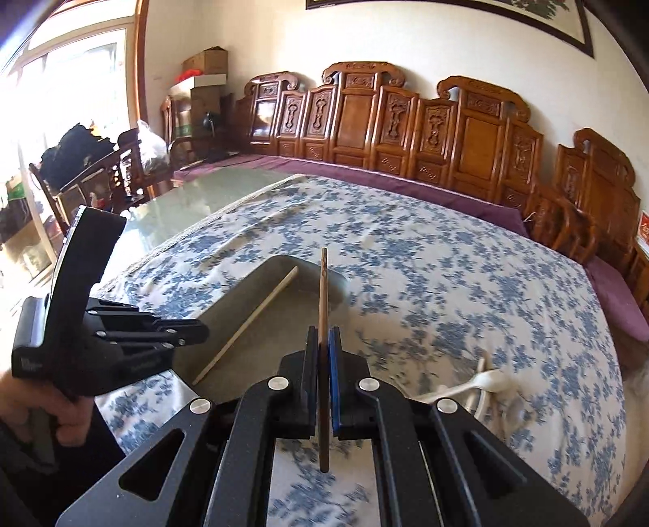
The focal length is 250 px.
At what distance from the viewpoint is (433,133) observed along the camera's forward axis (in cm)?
106.4

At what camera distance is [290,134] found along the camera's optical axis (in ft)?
4.875

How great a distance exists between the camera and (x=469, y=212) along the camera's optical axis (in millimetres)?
898

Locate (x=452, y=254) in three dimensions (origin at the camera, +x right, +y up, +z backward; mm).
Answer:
(256, 37, -445)

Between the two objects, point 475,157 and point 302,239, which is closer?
point 302,239

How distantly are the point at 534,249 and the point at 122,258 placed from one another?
1010mm

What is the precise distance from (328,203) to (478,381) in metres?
0.518

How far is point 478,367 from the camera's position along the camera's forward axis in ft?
0.827

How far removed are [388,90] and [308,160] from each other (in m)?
0.665

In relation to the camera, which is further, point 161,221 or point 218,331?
point 161,221

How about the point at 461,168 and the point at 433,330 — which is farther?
the point at 461,168

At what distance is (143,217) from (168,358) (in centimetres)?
66.8

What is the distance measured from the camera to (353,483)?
16.3 centimetres

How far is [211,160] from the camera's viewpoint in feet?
5.003

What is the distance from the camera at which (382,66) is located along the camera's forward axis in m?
1.014

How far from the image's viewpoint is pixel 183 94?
4.414 feet

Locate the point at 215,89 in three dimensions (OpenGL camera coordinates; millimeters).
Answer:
(-872, 1494, -1475)

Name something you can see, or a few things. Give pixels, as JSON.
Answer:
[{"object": "dark brown chopstick", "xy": [323, 292]}]
